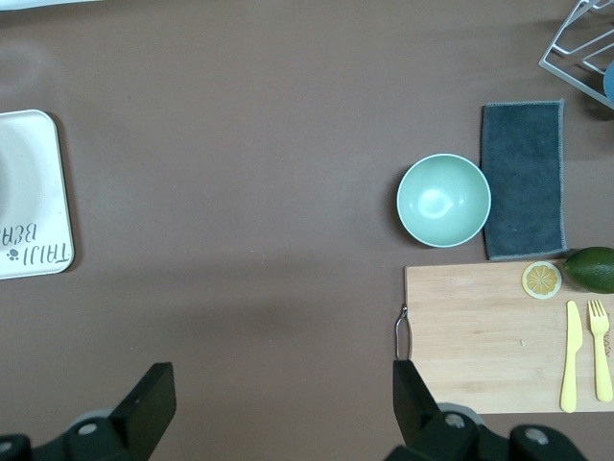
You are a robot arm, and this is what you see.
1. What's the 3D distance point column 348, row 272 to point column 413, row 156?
8.2 in
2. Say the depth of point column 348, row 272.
23.2 in
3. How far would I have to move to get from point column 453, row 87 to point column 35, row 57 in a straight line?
26.4 in
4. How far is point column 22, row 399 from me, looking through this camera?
24.3 in
